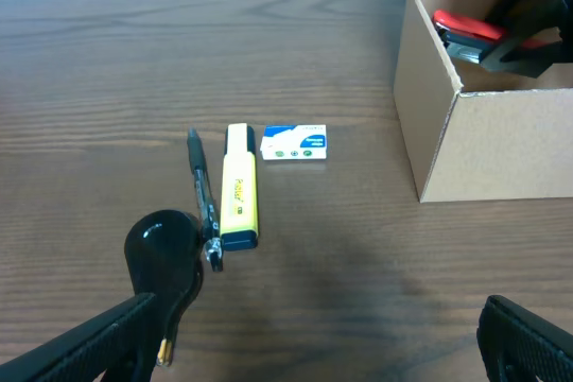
Input: With a reach of 0.4 meters from the fingertips, would the gripper be unable to touch the yellow highlighter near column 238, row 191 without moving the arm?
Output: no
Input: Along the camera's axes, how far is it from the yellow highlighter near column 238, row 191 to the dark pen near column 195, row 153 in each of left/right, up/down and forward/back?
Output: 0.043 meters to the left; 0.031 meters up; 0.034 meters forward
